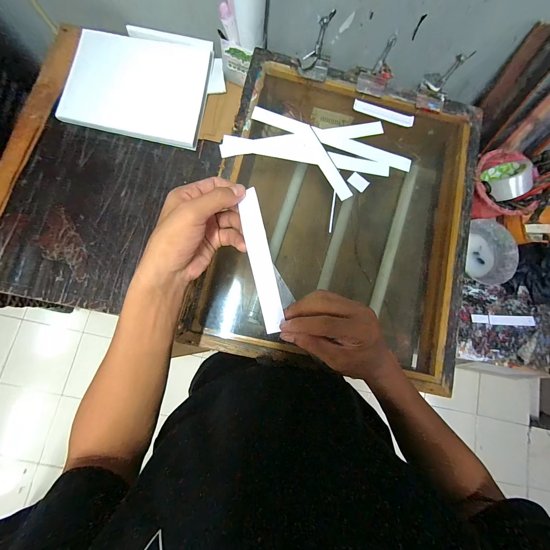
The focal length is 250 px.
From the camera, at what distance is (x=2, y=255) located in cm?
56.6

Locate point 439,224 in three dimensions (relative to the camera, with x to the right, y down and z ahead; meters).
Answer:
(0.352, -0.108, 0.541)

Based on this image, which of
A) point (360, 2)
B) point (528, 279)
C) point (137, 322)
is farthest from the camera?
point (528, 279)

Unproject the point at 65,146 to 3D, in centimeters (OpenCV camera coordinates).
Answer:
(-50.4, -30.9, 60.8)

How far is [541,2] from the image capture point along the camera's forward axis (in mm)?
457

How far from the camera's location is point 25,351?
131.8cm

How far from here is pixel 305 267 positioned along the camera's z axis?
588 mm

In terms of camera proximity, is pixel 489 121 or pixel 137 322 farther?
pixel 489 121

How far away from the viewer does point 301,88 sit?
586 millimetres

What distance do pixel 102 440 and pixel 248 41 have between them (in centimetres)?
76.7

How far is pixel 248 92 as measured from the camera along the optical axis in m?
0.497

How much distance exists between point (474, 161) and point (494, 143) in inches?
7.52

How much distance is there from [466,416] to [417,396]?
1.487 meters

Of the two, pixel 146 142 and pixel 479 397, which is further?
pixel 479 397

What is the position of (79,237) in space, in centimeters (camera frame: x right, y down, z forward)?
(-45.3, -8.7, 58.6)

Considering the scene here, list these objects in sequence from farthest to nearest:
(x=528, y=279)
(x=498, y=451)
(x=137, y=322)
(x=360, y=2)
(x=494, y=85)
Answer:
(x=498, y=451) → (x=528, y=279) → (x=494, y=85) → (x=360, y=2) → (x=137, y=322)

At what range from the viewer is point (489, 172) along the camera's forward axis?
0.610 metres

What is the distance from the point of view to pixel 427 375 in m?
0.459

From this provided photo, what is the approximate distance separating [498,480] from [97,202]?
214.9 cm

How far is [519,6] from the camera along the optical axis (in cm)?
47.0

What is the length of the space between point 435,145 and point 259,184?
0.427 meters

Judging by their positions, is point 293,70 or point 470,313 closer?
point 293,70

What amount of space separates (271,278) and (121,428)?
0.225m
